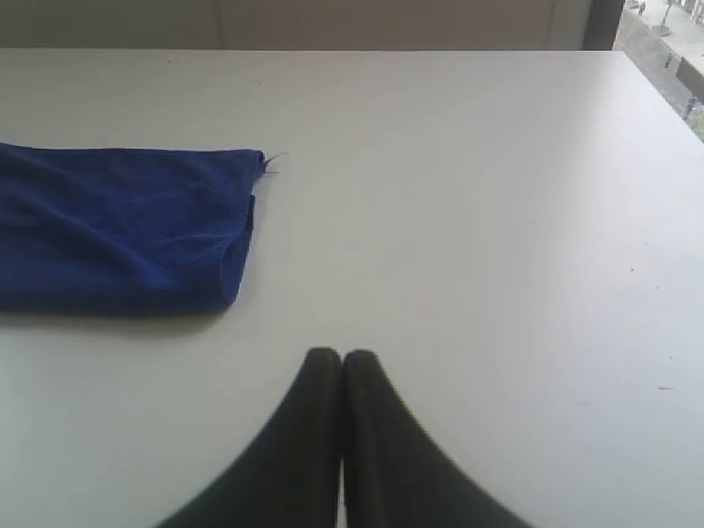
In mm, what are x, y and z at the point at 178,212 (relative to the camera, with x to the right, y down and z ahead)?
(-124, -37, 422)

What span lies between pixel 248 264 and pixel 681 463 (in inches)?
10.26

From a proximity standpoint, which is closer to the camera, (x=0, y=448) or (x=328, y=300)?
(x=0, y=448)

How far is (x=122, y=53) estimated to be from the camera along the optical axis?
709 millimetres

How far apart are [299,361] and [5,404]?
0.496 ft

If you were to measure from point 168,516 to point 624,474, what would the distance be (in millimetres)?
199

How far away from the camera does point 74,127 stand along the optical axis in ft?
1.813

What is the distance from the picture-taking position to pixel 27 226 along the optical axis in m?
0.405

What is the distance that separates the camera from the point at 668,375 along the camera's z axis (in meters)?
0.316

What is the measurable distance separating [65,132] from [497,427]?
0.465 m

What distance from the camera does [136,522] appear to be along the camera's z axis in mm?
259

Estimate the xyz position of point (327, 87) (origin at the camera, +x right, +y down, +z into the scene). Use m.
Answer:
(-0.026, -0.186, 0.619)

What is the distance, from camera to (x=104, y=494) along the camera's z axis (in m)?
0.270

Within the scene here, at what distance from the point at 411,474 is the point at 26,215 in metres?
0.417

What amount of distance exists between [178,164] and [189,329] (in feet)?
0.573

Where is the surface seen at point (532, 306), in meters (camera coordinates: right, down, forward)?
(0.107, 0.025, 0.358)

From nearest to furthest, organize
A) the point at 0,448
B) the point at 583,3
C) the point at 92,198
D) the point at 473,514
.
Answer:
the point at 473,514
the point at 0,448
the point at 92,198
the point at 583,3

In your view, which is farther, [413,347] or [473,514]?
[413,347]

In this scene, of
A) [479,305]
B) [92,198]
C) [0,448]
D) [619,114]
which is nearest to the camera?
[0,448]

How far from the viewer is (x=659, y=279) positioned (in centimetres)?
37.4

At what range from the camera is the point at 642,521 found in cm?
25.6

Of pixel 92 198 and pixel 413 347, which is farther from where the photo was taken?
pixel 92 198

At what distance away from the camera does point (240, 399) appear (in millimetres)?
309
